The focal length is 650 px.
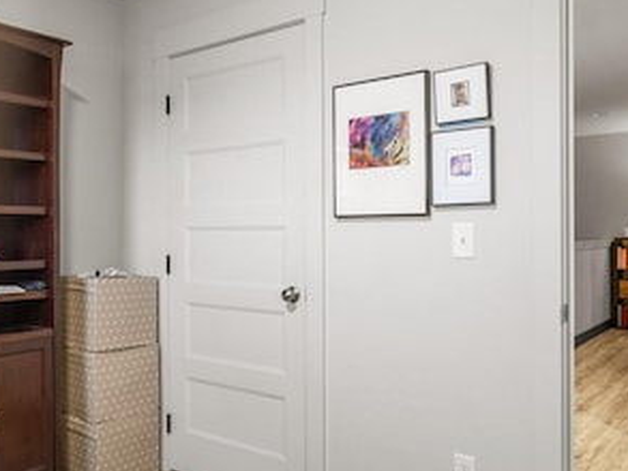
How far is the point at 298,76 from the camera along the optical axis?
285cm

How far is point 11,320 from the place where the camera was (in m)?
2.94

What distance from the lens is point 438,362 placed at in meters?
2.45

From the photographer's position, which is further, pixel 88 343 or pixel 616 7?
pixel 616 7

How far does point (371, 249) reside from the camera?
2.61 meters

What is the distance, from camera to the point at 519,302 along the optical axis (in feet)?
7.46

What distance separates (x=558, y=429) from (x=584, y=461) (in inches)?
66.9

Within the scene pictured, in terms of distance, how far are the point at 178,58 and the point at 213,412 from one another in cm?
178

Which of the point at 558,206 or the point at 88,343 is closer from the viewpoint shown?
the point at 558,206

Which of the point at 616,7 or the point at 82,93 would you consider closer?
the point at 82,93

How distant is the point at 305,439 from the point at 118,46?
230 cm

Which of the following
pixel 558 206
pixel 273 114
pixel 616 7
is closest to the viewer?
pixel 558 206

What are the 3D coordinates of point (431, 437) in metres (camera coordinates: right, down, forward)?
(0.42, 0.74, 2.48)

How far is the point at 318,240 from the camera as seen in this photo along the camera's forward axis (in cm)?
276

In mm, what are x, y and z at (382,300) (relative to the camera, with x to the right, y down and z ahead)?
(254, 253, 2587)

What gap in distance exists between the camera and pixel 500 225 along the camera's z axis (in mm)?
2313

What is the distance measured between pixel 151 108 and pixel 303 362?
1.56 m

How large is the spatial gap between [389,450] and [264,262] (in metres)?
0.96

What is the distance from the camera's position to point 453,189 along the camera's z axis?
240 centimetres

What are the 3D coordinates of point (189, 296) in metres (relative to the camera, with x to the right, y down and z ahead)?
(-0.64, 0.31, 3.24)

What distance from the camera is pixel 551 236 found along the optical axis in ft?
7.19

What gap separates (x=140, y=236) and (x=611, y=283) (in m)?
7.09

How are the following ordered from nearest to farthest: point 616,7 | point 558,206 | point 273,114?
point 558,206, point 273,114, point 616,7
